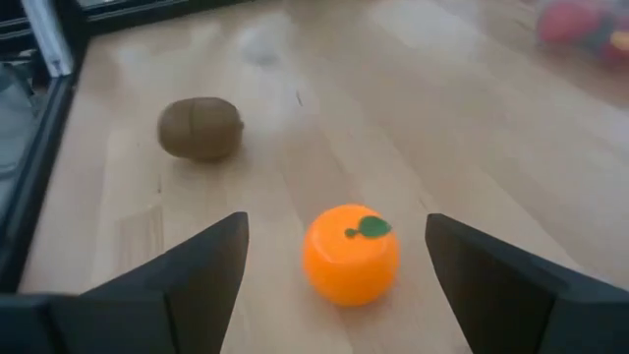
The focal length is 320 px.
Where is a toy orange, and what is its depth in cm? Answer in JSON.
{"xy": [350, 244], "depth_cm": 15.6}
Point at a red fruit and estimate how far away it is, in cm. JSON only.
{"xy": [571, 18], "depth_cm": 30.2}
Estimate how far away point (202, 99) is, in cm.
25.4
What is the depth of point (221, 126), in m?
0.248
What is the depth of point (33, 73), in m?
0.406
